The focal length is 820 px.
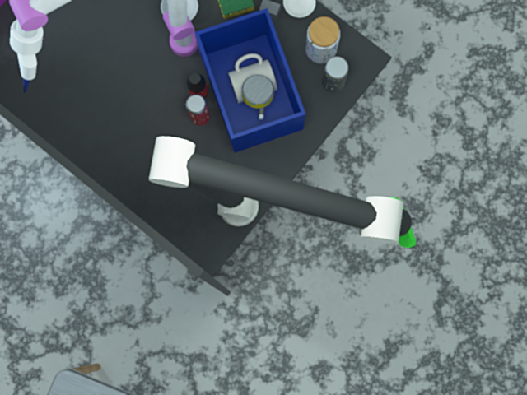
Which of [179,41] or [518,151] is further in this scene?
[518,151]

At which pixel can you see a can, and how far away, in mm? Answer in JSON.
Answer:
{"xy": [198, 109], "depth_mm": 2134}

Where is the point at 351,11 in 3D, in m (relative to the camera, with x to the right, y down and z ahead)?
(0.341, -0.722, 3.194)

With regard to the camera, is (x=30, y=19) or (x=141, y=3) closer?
(x=30, y=19)

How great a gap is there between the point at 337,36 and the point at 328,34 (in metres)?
0.023

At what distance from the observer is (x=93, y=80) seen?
7.509ft

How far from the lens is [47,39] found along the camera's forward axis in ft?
7.575

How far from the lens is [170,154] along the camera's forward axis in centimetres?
168.3

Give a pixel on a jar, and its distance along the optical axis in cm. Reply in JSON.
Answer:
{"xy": [322, 39], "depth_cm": 215.0}

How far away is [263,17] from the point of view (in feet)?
7.114

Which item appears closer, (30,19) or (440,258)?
(30,19)

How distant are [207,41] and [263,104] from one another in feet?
0.778

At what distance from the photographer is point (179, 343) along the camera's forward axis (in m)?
3.005

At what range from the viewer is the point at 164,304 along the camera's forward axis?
9.933 feet

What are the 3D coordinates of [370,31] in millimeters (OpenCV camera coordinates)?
(413, -642, 3180)

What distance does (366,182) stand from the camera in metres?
3.089

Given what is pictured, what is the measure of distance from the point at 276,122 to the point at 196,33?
0.314 m

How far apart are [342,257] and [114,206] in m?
1.357

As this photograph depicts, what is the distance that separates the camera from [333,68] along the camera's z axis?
2.145 m
